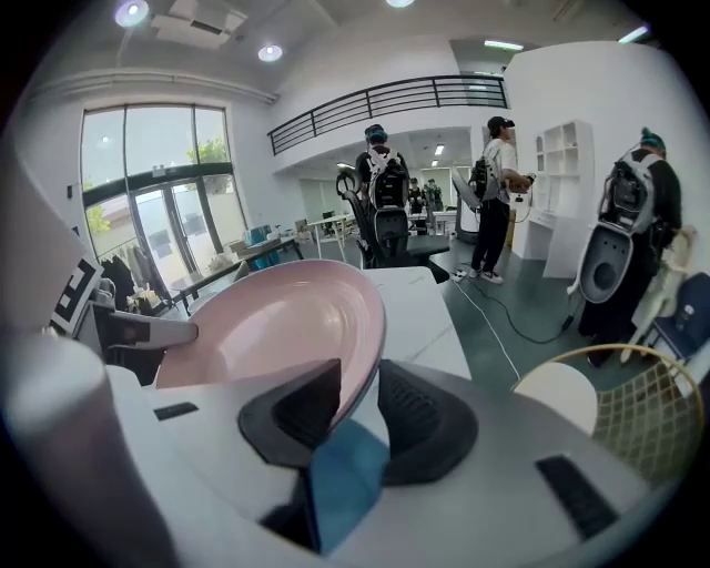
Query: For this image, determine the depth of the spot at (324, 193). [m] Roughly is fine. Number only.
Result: 6.6
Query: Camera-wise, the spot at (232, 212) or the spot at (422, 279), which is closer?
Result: spot at (422, 279)
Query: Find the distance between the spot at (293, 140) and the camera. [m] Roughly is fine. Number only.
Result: 3.6
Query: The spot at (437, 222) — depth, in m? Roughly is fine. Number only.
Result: 3.6
